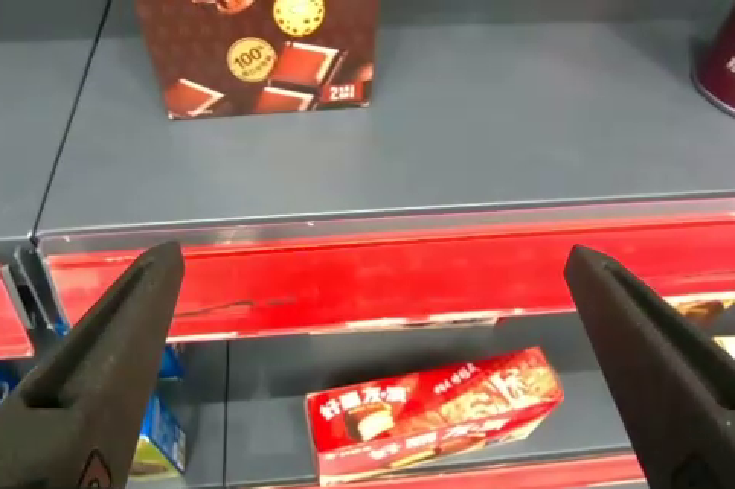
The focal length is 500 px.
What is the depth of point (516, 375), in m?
0.497
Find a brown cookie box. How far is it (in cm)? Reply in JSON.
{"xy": [263, 55], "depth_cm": 20.6}
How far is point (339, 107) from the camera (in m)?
0.230
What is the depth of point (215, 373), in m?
0.602
